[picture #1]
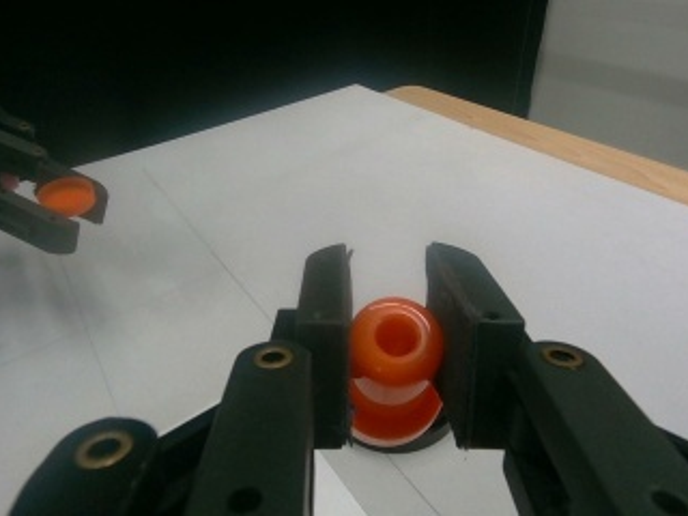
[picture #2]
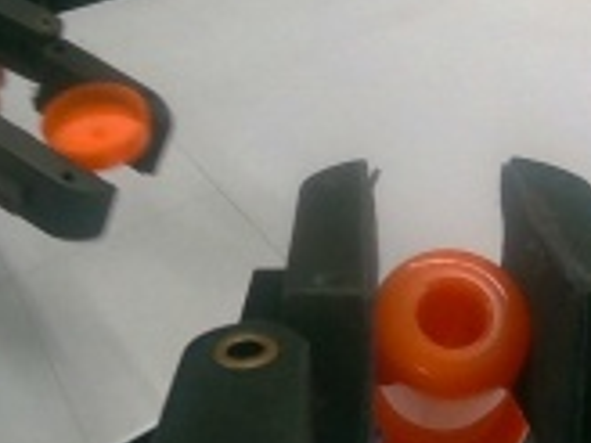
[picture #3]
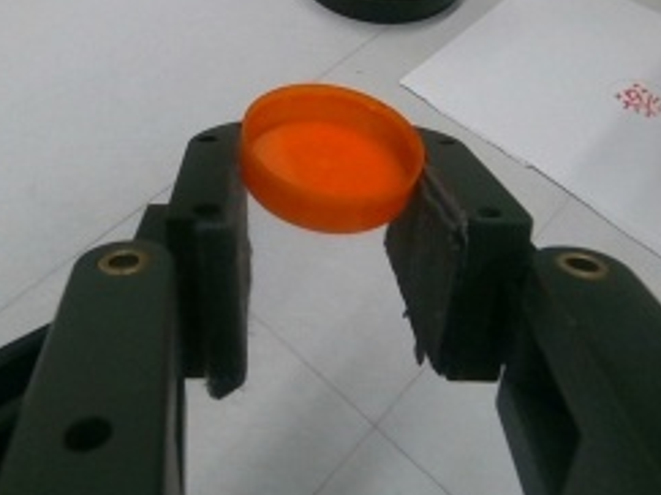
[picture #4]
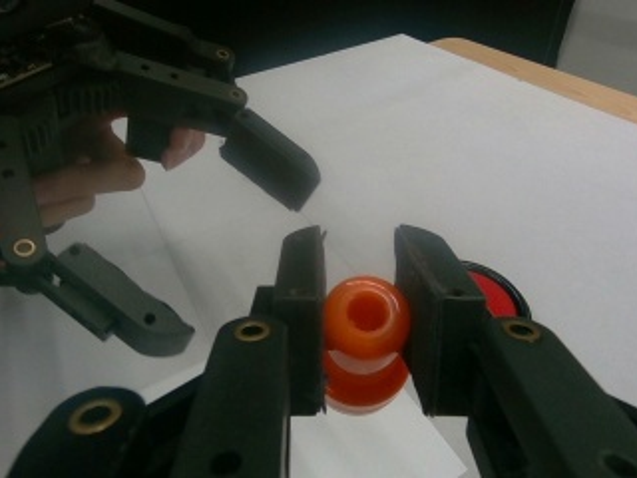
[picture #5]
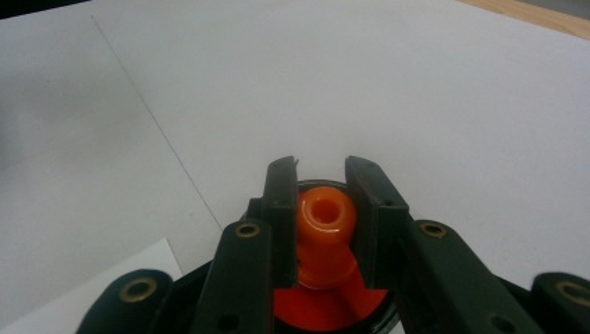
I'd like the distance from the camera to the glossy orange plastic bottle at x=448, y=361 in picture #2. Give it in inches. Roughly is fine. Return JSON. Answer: {"value_in": 3}
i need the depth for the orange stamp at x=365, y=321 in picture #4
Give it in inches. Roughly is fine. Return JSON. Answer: {"value_in": 4}
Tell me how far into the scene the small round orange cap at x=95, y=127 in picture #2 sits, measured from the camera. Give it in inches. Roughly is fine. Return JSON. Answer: {"value_in": 8}
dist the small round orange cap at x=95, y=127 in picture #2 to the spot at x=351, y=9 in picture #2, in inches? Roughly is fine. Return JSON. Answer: {"value_in": 12}
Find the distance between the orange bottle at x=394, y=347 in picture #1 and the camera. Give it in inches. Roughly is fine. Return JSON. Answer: {"value_in": 4}
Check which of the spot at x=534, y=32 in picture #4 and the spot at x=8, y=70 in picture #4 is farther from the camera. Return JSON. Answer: {"value": "spot at x=534, y=32 in picture #4"}
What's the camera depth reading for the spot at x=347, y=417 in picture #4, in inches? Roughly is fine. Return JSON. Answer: {"value_in": 8}
